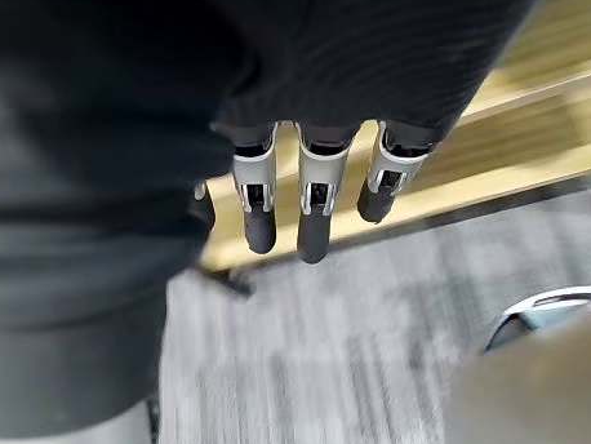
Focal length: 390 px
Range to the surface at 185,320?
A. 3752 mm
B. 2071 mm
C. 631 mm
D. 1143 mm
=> C
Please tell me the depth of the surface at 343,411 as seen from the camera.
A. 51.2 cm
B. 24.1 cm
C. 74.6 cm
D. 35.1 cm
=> A
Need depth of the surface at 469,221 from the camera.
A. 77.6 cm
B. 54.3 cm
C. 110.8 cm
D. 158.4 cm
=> B
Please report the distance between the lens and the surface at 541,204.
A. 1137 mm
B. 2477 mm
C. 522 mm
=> C
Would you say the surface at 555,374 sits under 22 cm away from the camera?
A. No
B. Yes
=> B
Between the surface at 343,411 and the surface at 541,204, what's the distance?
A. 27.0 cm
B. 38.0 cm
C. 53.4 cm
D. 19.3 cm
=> B
